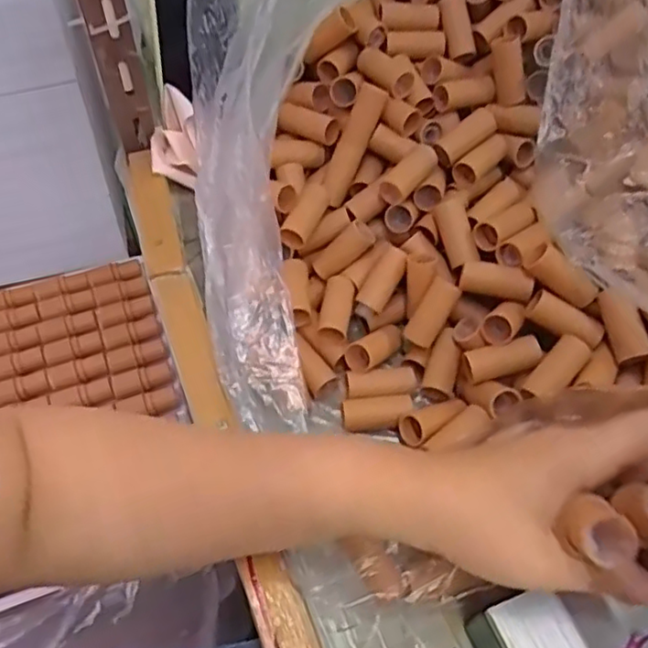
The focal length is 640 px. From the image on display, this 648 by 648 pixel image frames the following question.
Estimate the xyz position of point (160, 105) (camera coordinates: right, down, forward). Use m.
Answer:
(-0.135, -0.180, 0.530)

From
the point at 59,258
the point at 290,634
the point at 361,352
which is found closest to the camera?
the point at 290,634

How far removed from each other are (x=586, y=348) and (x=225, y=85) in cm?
27.8

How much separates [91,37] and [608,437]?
426 millimetres

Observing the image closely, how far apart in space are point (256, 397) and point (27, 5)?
414mm

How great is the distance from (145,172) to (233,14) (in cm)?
14.1

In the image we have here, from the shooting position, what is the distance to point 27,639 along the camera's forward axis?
1.845ft

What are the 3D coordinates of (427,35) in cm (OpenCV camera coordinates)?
(7.8, -21.8, 48.5)

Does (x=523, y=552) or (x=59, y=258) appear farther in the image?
(x=59, y=258)

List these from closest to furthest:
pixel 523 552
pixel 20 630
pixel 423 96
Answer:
pixel 523 552 < pixel 423 96 < pixel 20 630

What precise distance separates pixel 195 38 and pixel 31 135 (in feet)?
0.925

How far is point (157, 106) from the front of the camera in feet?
1.744

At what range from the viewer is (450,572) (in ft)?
1.122

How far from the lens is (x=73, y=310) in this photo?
0.686 meters

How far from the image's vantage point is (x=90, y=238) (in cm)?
78.2

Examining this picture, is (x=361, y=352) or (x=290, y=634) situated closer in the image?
(x=290, y=634)

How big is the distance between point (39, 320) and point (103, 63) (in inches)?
12.14

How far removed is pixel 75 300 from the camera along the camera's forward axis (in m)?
0.695

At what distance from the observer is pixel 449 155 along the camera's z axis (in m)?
0.466

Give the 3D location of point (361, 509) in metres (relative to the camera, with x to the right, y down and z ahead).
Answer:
(0.018, 0.086, 0.297)

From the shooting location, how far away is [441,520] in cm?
28.8

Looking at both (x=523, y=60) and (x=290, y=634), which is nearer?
(x=290, y=634)

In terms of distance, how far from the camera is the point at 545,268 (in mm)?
392
